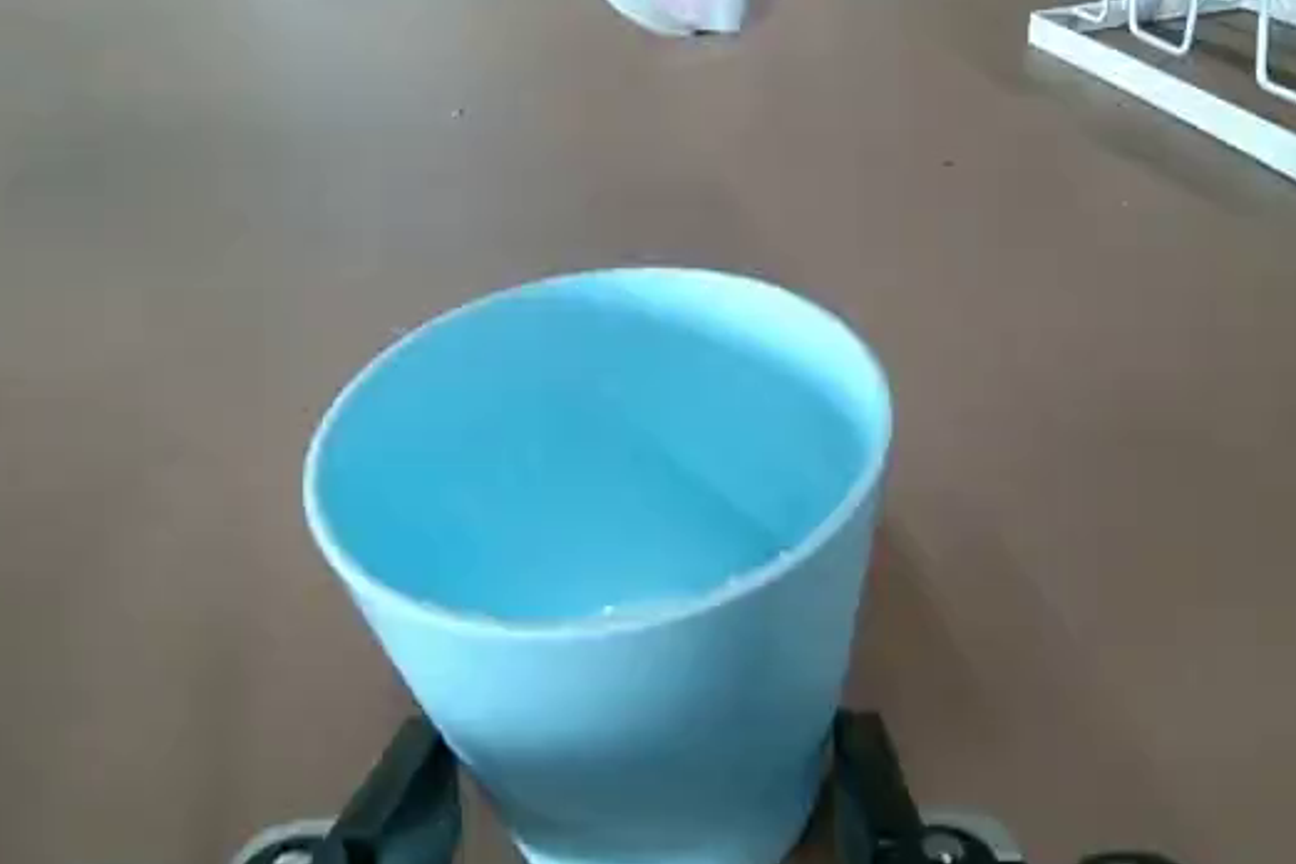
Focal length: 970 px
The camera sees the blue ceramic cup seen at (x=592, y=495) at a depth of 17.2 centimeters.
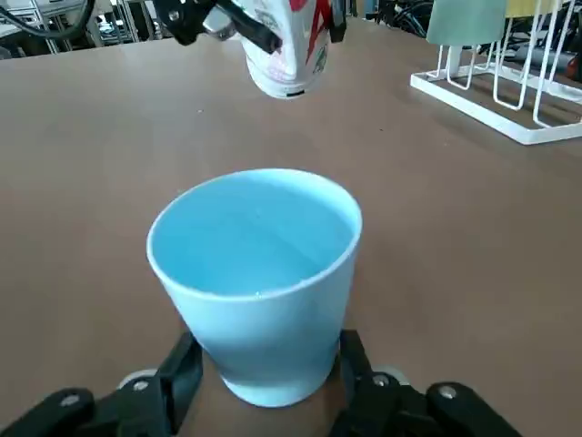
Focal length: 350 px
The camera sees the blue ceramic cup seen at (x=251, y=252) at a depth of 17.3 centimeters.
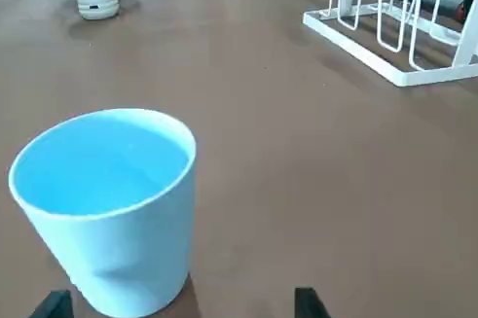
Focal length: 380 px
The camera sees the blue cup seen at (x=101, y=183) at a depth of 20.1 centimeters.
